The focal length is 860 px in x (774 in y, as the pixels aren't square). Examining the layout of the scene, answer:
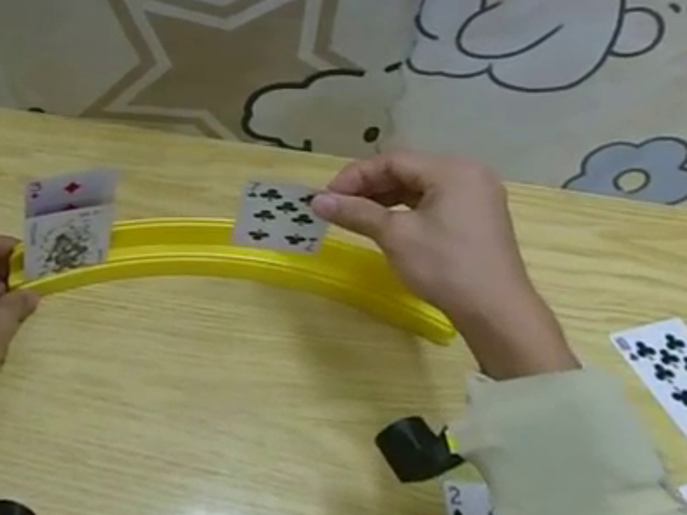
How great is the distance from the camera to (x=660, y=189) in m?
0.73

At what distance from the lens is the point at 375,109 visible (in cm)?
65.2

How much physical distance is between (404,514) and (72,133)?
0.36 meters

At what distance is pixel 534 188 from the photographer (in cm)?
71.3

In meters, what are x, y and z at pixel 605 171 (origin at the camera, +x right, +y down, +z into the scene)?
(0.192, -0.076, 0.717)

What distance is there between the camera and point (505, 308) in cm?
44.5

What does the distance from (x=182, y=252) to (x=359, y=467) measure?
172 millimetres

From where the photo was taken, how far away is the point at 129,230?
54.3 cm

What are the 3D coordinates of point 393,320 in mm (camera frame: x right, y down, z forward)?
(29, 43, 601)

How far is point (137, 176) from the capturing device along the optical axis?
0.62 meters

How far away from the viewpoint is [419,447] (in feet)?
1.45

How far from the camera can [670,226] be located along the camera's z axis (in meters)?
0.72

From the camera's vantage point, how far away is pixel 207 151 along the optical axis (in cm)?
66.0

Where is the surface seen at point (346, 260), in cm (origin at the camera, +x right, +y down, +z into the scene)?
(0.1, 0.1, 58.2)
